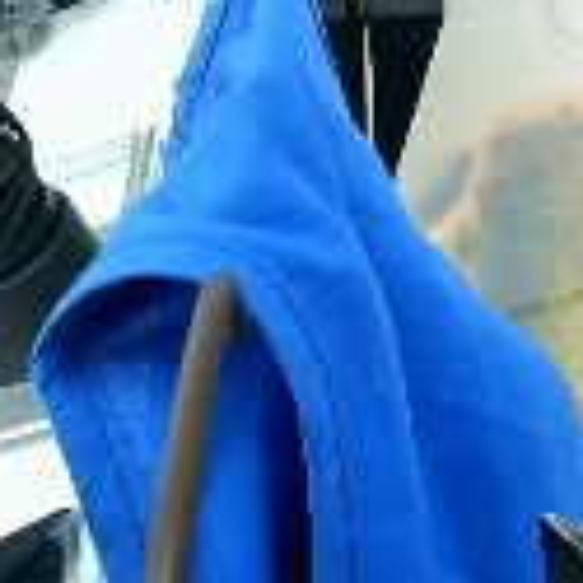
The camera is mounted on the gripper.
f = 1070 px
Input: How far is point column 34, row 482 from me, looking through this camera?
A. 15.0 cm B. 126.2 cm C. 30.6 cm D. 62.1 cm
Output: D.
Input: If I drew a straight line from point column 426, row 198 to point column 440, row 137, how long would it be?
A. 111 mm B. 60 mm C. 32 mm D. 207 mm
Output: B.
